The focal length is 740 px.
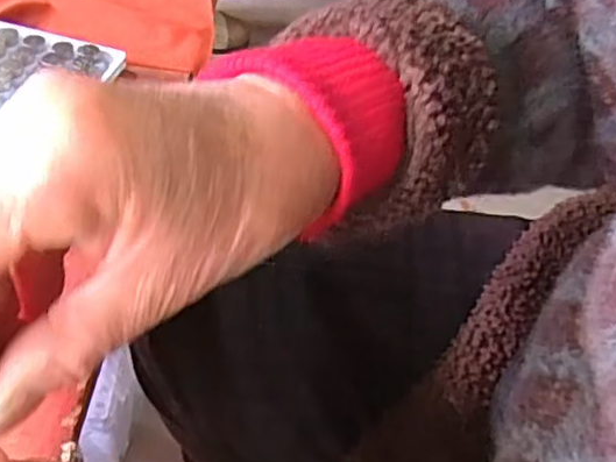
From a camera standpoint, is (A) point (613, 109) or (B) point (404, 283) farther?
(B) point (404, 283)

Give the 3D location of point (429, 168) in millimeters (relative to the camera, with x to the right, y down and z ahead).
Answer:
(38, -21, 241)

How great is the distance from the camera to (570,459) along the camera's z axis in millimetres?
238

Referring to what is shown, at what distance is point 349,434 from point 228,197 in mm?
249

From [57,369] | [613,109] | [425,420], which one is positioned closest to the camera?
[57,369]

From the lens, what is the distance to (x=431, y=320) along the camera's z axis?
39.4cm

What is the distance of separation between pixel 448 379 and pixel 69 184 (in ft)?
0.842

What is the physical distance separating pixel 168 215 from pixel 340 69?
0.080 meters

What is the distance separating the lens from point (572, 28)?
0.289 m

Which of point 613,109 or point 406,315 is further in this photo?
point 406,315

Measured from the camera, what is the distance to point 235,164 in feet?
0.624

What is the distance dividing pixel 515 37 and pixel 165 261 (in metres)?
0.159

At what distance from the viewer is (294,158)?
0.667 ft

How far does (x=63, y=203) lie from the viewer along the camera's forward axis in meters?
0.163

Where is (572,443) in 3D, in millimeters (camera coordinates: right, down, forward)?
(80, 65, 242)

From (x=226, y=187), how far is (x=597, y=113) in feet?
0.582

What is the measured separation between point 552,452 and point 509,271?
16.4 centimetres

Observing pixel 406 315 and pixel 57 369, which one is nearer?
pixel 57 369

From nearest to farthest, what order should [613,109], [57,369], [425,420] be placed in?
1. [57,369]
2. [613,109]
3. [425,420]

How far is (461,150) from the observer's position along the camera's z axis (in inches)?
9.93

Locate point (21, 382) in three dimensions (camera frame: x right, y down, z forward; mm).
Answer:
(-73, 38, 183)

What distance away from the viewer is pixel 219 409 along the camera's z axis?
1.295ft

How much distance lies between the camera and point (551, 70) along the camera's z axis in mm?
282
